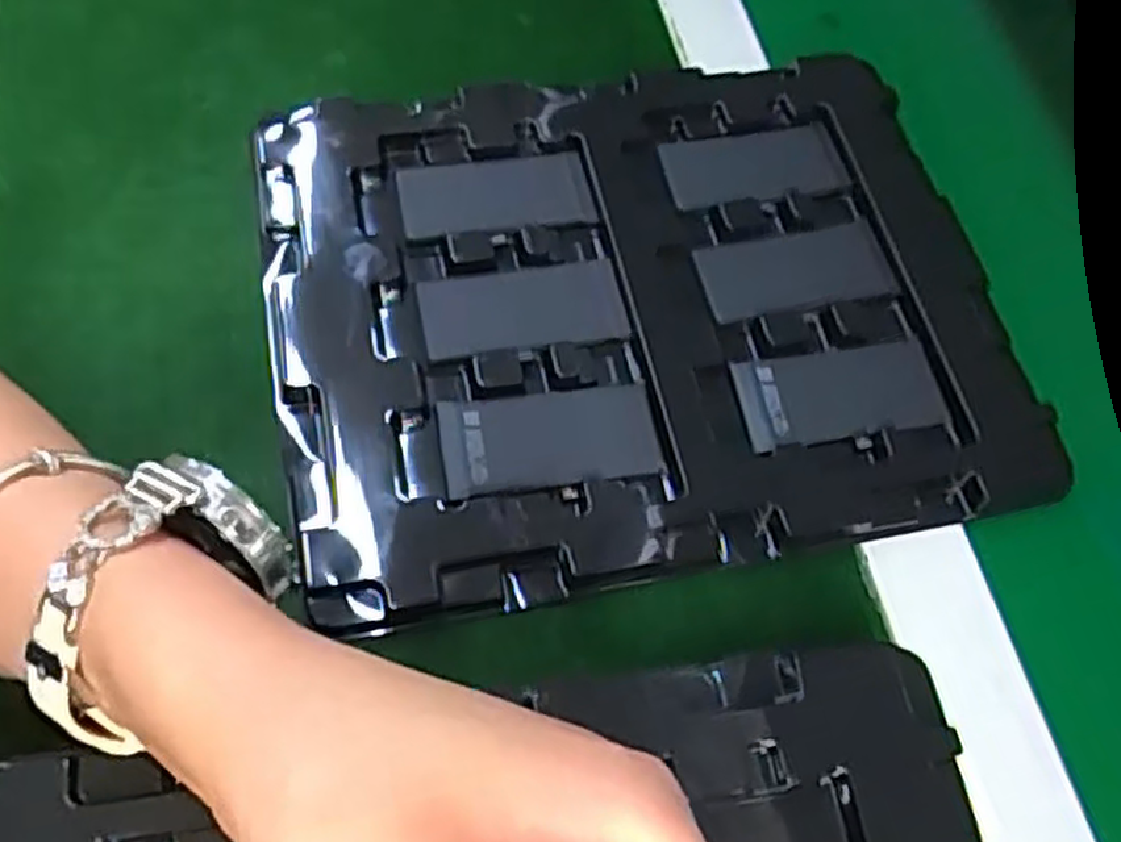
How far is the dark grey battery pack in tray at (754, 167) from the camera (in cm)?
40.7
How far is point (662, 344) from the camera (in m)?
0.36
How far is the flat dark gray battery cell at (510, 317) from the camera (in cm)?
36.8
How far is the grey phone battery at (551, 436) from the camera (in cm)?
34.4
